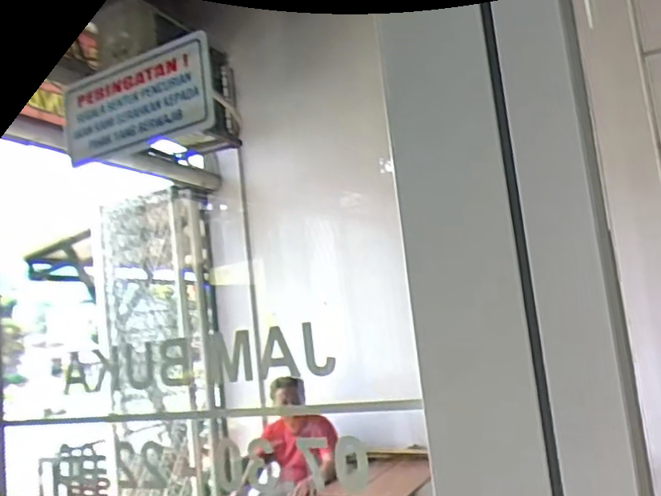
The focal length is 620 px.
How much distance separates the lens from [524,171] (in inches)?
17.08

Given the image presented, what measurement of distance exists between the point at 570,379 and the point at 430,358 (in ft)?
0.313

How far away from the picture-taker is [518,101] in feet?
1.436

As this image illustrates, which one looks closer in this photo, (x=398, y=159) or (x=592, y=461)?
(x=592, y=461)

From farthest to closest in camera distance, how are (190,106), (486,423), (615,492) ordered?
(190,106) > (486,423) > (615,492)

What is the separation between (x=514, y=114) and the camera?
439mm

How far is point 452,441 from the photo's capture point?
44.4 cm

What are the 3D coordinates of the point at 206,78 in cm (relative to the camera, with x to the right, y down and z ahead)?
(-11.8, -16.1, 59.3)

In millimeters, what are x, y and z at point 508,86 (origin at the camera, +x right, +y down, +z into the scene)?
(126, -115, 442)

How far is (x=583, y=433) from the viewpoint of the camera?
1.332ft

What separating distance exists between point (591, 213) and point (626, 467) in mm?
162

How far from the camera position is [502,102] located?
44.3 cm

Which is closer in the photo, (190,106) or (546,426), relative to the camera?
(546,426)

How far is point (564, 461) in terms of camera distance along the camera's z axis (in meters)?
0.412

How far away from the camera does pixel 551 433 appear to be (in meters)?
0.416

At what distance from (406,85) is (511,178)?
4.21 inches

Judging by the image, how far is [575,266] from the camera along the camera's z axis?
41.2 centimetres

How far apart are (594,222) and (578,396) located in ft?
0.376

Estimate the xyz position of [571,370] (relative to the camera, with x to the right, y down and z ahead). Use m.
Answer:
(0.159, 0.081, 0.411)

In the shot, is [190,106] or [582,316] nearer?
[582,316]

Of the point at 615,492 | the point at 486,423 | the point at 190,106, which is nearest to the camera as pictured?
the point at 615,492
